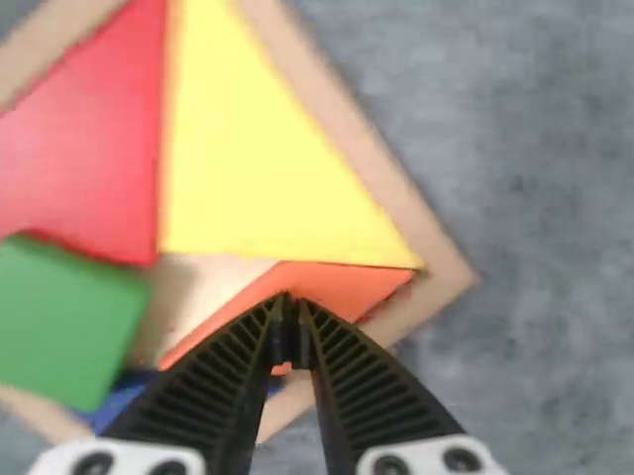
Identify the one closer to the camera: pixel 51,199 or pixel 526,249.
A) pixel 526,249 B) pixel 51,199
B) pixel 51,199
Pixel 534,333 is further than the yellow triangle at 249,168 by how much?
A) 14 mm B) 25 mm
B) 25 mm
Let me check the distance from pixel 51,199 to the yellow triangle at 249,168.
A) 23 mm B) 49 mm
B) 49 mm
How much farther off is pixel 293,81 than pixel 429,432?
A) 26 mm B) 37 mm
A) 26 mm
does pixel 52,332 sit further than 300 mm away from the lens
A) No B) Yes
A) No
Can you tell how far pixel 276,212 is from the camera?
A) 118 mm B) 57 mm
A) 118 mm
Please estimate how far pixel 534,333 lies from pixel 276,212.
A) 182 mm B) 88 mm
B) 88 mm
